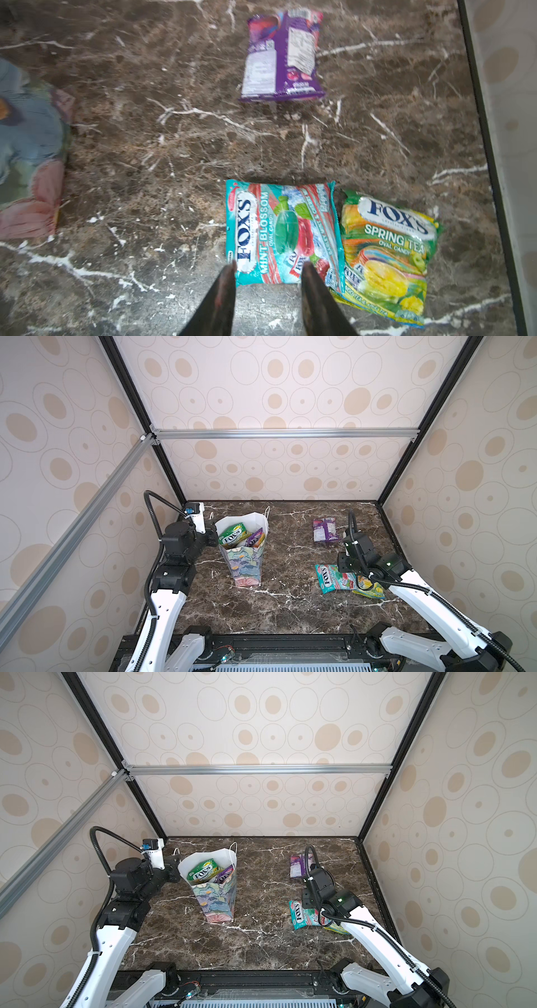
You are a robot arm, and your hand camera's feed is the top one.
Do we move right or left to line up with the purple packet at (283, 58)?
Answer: It's right for the purple packet at (283, 58).
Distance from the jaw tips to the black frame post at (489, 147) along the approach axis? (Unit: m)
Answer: 0.221 meters or so.
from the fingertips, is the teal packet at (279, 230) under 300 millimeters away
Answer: Yes
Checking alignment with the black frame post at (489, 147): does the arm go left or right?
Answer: The answer is right.
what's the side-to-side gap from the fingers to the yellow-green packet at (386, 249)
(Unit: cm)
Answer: Close to 14.5 centimeters right.
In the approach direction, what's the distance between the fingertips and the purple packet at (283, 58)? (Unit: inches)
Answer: About 10.4 inches.
